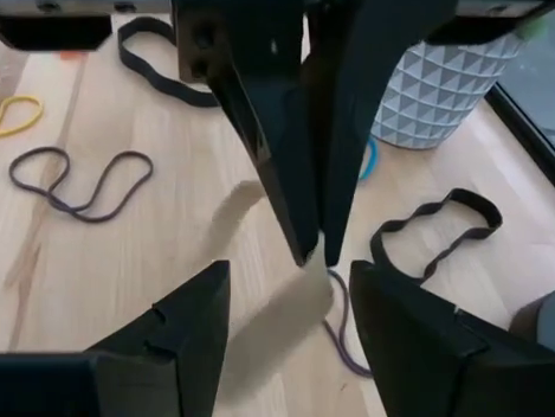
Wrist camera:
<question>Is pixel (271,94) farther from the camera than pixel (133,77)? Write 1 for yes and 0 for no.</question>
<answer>0</answer>
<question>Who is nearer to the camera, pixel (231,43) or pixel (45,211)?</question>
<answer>pixel (231,43)</answer>
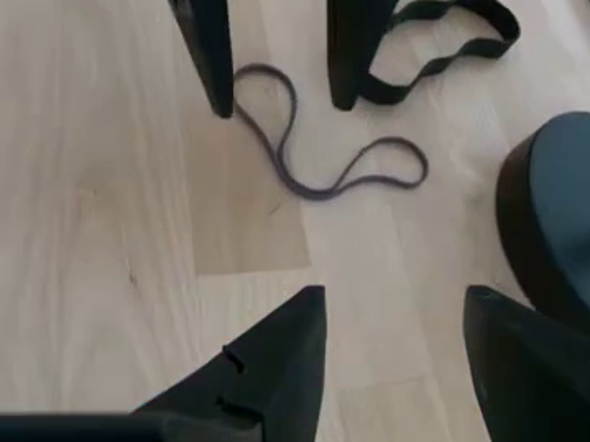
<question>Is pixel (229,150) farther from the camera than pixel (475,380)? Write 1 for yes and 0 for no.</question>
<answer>1</answer>
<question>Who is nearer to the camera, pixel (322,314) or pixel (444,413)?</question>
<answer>pixel (322,314)</answer>
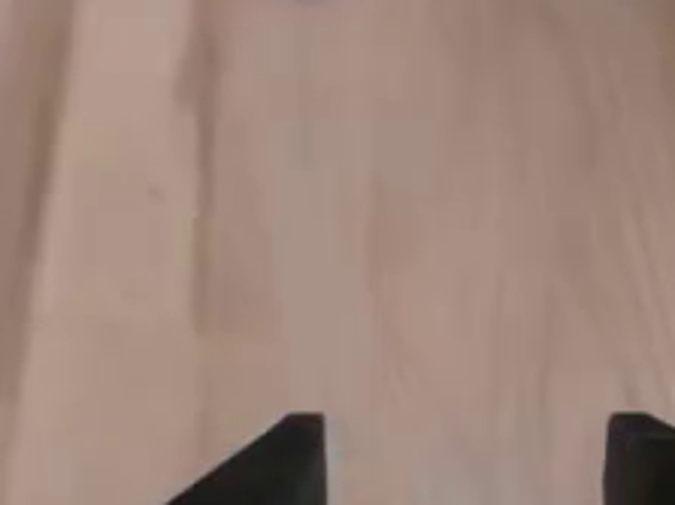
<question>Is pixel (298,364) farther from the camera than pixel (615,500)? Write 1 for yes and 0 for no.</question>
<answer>1</answer>
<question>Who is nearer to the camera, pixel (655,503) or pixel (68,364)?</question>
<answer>pixel (655,503)</answer>
